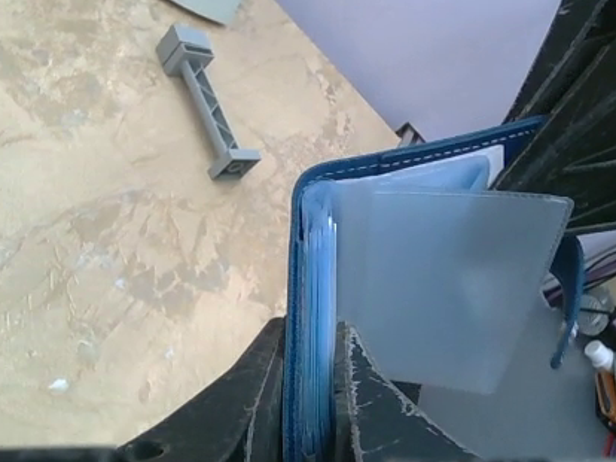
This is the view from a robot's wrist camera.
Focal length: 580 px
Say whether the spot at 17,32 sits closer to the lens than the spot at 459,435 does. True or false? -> true
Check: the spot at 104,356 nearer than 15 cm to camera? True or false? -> false
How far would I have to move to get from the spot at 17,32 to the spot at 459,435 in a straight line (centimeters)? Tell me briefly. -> About 47.6 cm.
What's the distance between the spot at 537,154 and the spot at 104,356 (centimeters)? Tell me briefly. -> About 27.6 cm apart.
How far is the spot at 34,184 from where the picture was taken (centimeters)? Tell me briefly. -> Looks like 37.1 cm.
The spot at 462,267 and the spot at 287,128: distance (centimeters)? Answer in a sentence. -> They're about 43.5 cm apart.
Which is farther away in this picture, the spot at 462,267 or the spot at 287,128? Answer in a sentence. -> It would be the spot at 287,128.
